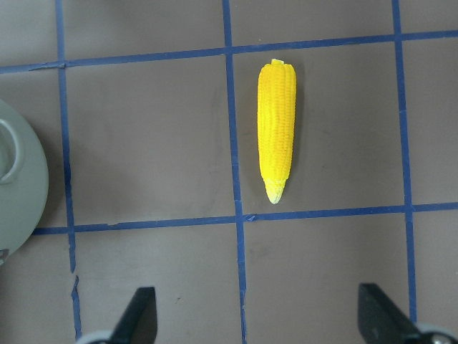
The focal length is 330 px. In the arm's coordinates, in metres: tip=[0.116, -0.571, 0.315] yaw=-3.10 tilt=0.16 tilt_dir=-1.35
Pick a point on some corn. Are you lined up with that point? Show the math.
Corn: pixel (277, 75)
Going straight down, the gripper lands at: (248, 225)
Gap right in the image ≈ 0.041 m
Gap up in the image ≈ 0.192 m
Image right, in the arm's axes = (cos(yaw), sin(yaw)) = (cos(-3.10), sin(-3.10)) = (-0.999, -0.042)
Image up, in the arm's axes = (-sin(yaw), cos(yaw)) = (0.042, -0.999)
Move = gap right * image right + gap up * image up = 0.041 * (-0.999, -0.042) + 0.192 * (0.042, -0.999) = (-0.033, -0.194) m
Goal = tip + move = (0.116, -0.571) + (-0.033, -0.194) = (0.083, -0.765) m
Length of the move = sqrt((-0.033)^2 + (-0.194)^2) = 0.197 m
Lined up (within 0.02 m)? 0.197 >= 0.02, so no
